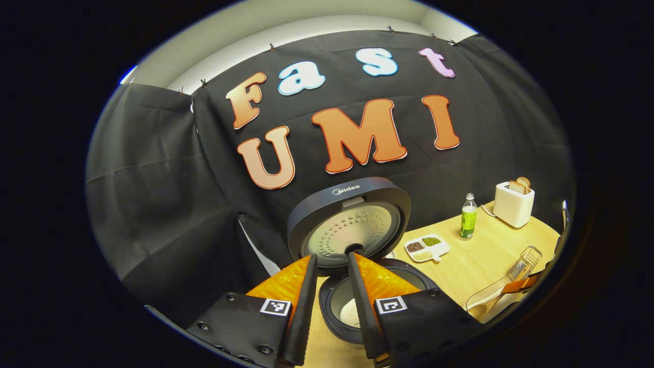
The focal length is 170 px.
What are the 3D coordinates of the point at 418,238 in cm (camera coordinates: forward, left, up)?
(59.8, -39.7, -26.6)

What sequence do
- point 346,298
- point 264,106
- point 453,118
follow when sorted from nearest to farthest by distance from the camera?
point 346,298
point 453,118
point 264,106

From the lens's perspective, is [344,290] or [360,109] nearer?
[344,290]

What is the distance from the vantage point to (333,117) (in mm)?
640

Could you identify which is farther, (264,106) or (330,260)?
(264,106)

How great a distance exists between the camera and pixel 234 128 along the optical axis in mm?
766

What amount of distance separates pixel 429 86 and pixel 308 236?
0.861m

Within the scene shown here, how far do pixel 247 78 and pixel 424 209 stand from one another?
1.256 m

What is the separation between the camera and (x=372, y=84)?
57.6 centimetres

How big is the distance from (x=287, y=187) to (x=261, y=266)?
0.787 m

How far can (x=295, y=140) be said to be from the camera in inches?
27.94

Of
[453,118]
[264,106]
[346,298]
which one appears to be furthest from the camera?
[264,106]

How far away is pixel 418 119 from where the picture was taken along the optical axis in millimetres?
584

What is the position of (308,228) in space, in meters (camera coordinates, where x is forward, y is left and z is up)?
(0.230, 0.028, -0.072)

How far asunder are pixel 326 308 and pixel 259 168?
75.9cm

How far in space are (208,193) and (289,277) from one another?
3.083ft

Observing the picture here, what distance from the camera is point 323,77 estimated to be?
1.993 feet

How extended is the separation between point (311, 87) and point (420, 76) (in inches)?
21.10

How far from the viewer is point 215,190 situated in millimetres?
828

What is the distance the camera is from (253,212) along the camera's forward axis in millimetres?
949

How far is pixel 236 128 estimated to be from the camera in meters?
0.759

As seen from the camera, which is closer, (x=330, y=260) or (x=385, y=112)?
(x=330, y=260)

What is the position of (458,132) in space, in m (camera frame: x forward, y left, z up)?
(0.551, -0.618, 0.283)
